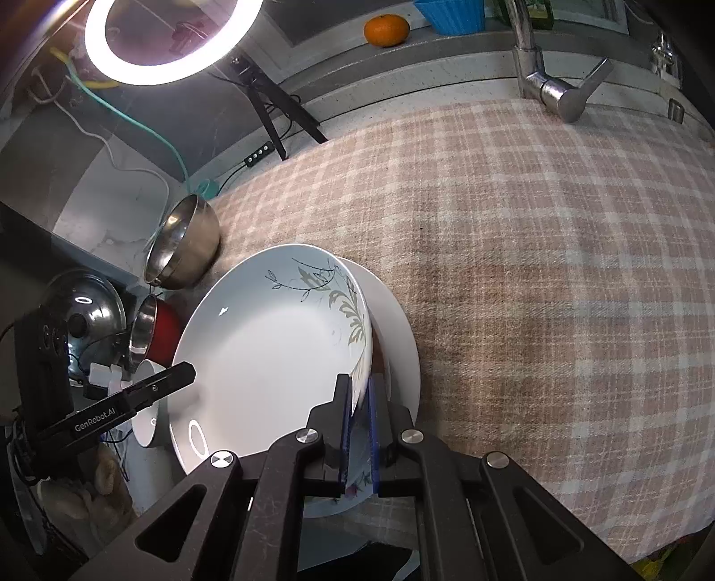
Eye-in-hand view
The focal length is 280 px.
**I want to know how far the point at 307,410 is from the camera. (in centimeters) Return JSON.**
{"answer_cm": 16.0}

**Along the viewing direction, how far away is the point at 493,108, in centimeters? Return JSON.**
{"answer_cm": 21.9}

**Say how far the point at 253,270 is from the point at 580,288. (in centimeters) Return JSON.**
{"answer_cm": 24.1}

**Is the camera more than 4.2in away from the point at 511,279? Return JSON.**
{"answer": true}

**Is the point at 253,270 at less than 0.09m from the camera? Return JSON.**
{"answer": false}

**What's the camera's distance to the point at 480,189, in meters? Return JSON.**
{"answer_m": 0.199}

